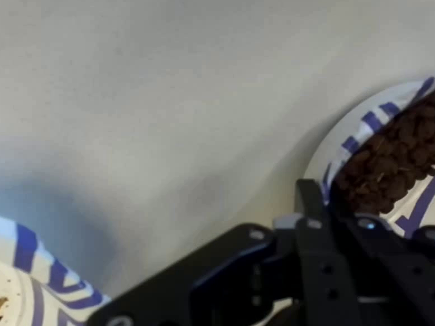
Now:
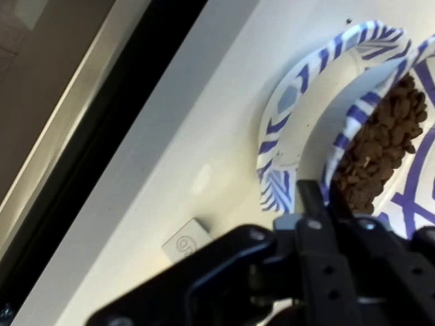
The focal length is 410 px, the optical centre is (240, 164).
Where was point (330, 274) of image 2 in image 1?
on the gripper
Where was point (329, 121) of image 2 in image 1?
moved
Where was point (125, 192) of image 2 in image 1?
out of view
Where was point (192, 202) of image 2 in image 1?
out of view
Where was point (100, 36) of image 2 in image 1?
out of view
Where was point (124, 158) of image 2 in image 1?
out of view
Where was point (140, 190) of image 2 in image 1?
out of view
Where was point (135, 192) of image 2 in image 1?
out of view
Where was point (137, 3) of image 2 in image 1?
out of view
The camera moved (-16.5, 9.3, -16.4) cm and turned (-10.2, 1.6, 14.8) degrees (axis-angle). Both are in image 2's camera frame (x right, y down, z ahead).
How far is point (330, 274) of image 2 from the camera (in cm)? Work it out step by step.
In image 1: it moves with the camera, so can't triangulate
Estimated depth: about 9.5 cm
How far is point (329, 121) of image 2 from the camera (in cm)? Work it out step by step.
In image 1: it moved, so can't triangulate
Estimated depth: about 17.6 cm
